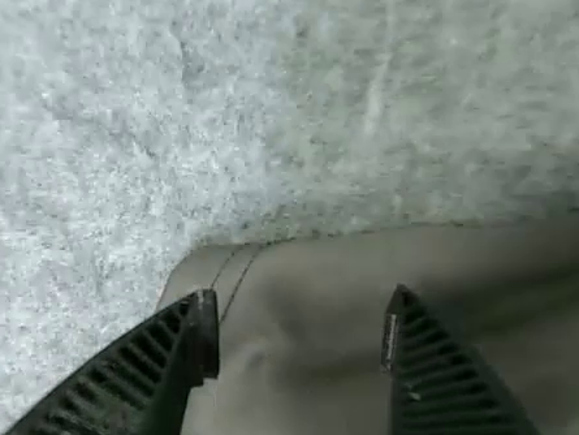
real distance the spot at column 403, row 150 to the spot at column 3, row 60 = 108 millimetres
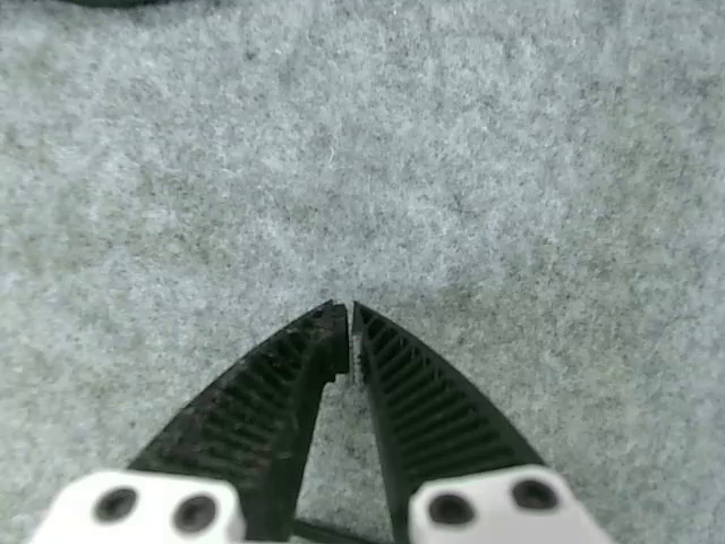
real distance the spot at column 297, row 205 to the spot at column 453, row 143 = 45 millimetres
